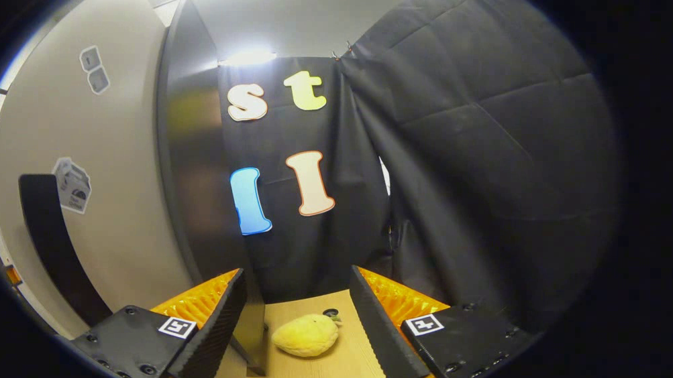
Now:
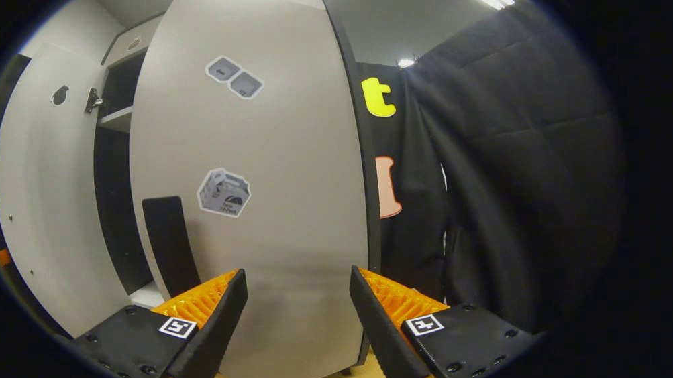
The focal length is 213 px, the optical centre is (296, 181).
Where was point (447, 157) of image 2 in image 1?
[382, 145]
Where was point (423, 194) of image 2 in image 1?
[360, 186]
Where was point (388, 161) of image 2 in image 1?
[316, 155]
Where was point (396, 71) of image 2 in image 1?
[331, 62]
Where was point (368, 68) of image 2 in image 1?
[299, 61]
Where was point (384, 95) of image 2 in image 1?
[314, 87]
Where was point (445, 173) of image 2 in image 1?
[383, 162]
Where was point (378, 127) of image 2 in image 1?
[303, 121]
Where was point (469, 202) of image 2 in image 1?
[408, 192]
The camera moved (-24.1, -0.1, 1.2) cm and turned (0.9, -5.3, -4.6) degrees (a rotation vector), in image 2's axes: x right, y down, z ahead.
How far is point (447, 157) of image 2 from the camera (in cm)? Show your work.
Same point in image 1: (382, 145)
Lens distortion: too large to triangulate
Estimated depth ≈ 80.7 cm
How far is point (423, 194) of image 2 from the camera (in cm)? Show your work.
Same point in image 1: (360, 186)
Lens distortion: too large to triangulate
Estimated depth ≈ 89.2 cm
